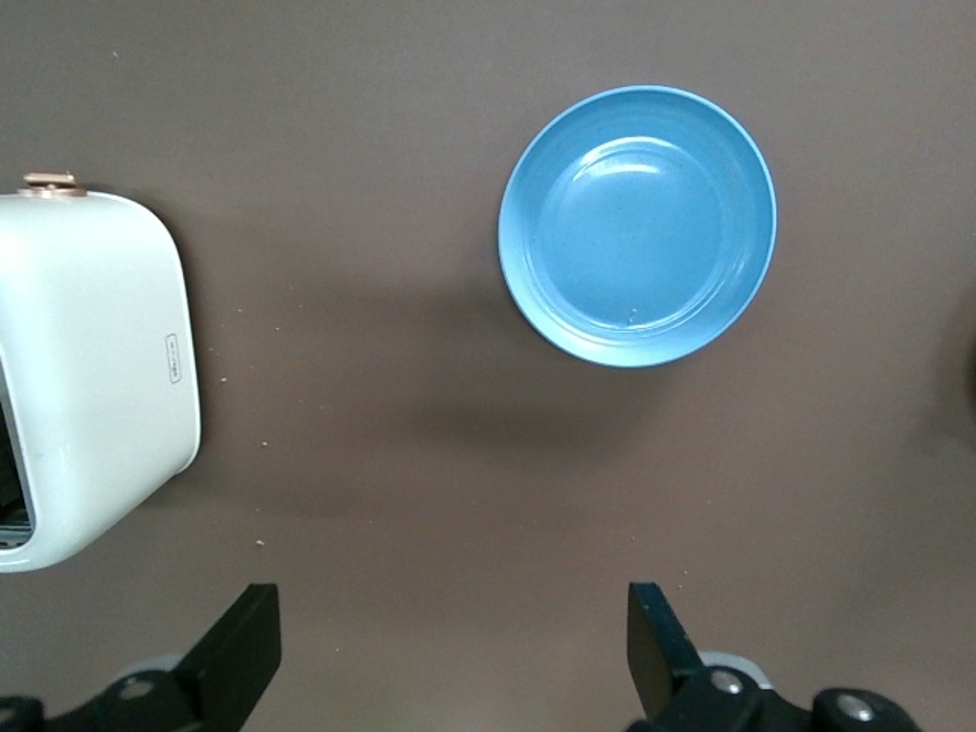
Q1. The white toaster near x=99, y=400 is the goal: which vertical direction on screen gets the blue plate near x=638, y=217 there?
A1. down

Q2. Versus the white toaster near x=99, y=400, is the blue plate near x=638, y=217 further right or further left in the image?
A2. right

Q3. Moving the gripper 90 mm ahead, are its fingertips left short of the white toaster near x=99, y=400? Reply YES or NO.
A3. YES

